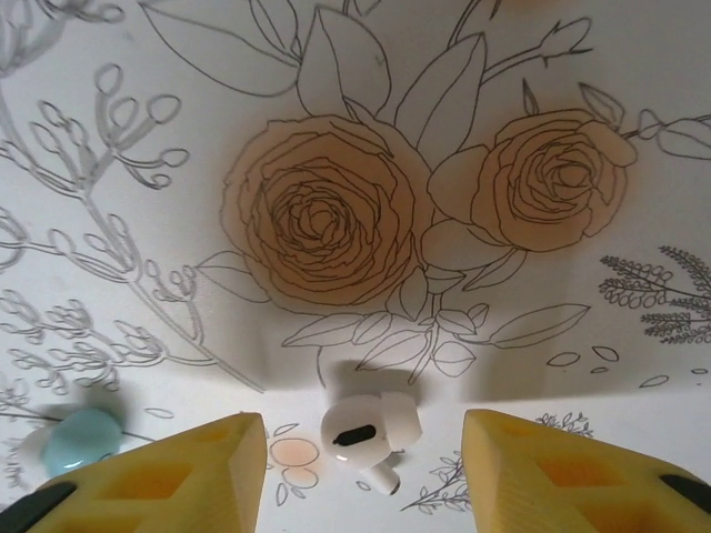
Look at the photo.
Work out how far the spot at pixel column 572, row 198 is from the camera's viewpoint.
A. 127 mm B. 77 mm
B
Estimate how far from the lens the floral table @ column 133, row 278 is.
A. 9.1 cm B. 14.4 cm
A
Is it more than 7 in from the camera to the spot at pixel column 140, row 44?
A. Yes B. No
B
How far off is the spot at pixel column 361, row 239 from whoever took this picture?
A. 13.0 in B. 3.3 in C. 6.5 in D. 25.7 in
B
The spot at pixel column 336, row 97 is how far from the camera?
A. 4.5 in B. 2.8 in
B
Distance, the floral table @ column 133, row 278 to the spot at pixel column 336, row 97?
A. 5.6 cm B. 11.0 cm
A
